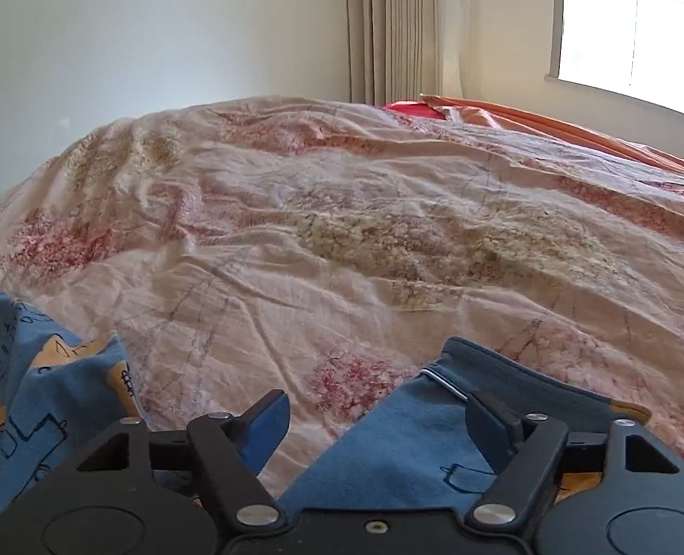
Question: How far does the camera sit from the dark blue cuff near (523, 371)? [cm] Number only.
Answer: 19.9

Question: how much farther is the spot at pixel (450, 63) compared to the spot at pixel (330, 332)
[cm] Number only.
Answer: 191.9

Question: Say whether the wrinkled pink floral bedspread near (372, 231) is located less than 20 cm from the camera that shot this.
Answer: no

Question: how far away is the spot at pixel (636, 245) from the camera in this shot
[cm] Number only.
Answer: 29.9

Question: From the camera's point of view, which is nearer: the spot at pixel (419, 253) or the spot at pixel (202, 236)?
Answer: spot at pixel (419, 253)

Question: Straight-line distance, the wrinkled pink floral bedspread near (372, 231) to the dark blue cuff near (523, 371)? [cm] Number only.
Answer: 17.7

Question: the depth at the spot at pixel (268, 209)? [cm] Number only.
Answer: 39.5

Question: Depth of the spot at pixel (374, 8) from the viewer? [cm] Number only.
Answer: 221.6

